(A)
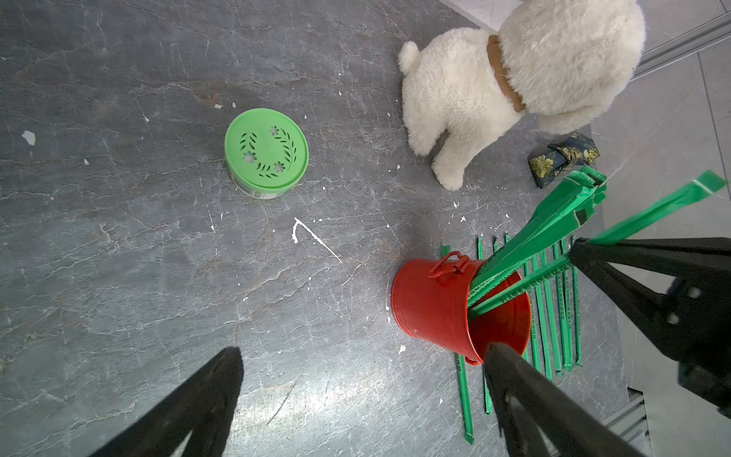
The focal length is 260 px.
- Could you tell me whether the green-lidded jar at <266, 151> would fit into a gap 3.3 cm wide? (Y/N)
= N
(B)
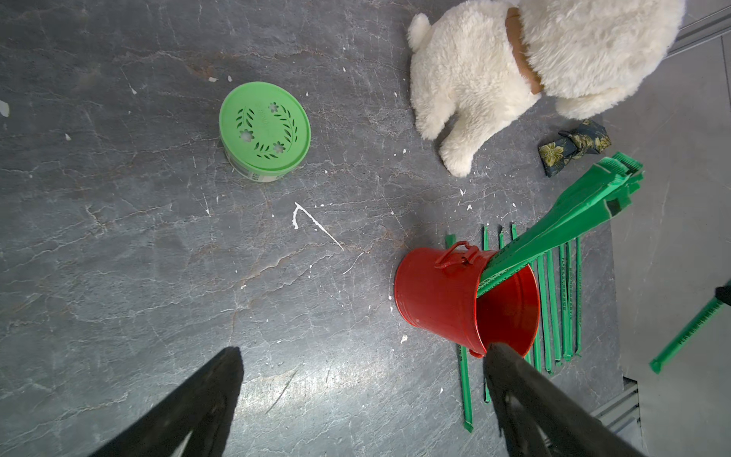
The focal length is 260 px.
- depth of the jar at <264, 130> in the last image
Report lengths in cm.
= 19.8
